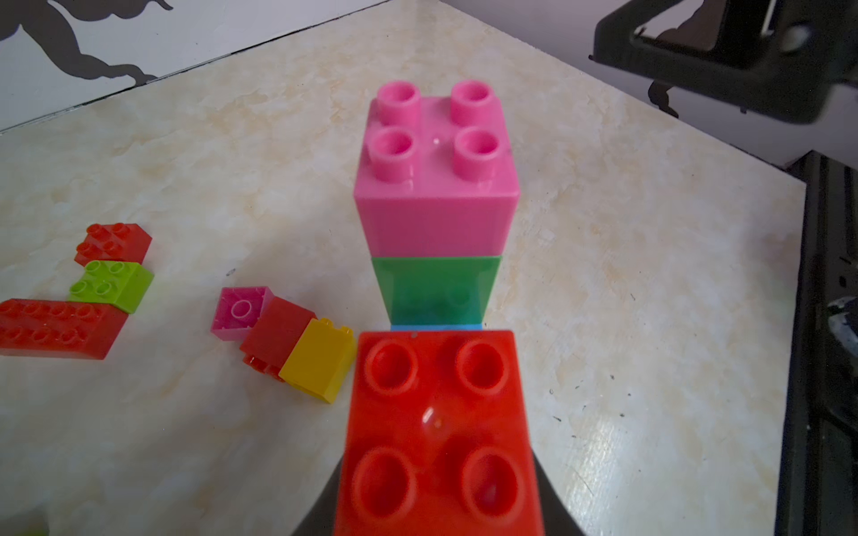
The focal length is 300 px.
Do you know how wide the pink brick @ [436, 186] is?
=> I'd say 33 millimeters.
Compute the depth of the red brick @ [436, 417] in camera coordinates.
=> I'd say 58 millimeters.
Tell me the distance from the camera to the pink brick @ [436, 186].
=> About 60 millimeters.
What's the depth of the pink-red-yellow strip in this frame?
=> Its depth is about 192 millimeters.
